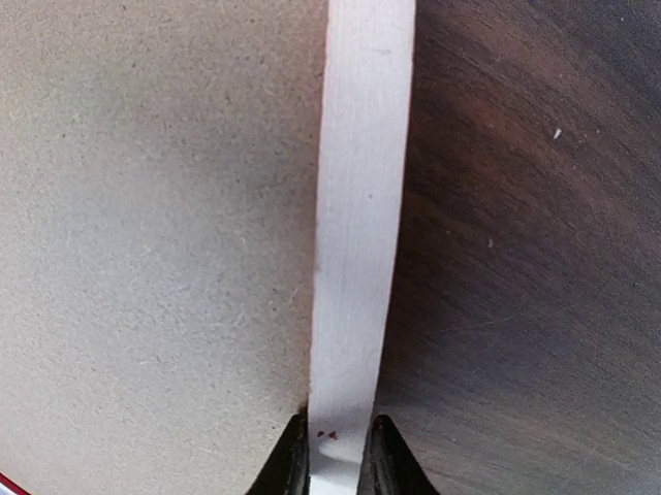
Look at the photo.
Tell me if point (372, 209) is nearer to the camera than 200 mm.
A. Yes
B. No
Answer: A. Yes
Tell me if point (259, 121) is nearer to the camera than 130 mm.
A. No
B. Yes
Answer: B. Yes
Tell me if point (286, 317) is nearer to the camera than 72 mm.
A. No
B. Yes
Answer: A. No
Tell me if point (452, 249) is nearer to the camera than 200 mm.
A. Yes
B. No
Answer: A. Yes
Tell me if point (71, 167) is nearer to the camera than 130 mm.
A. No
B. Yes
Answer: B. Yes
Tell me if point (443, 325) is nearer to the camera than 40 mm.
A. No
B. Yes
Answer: A. No
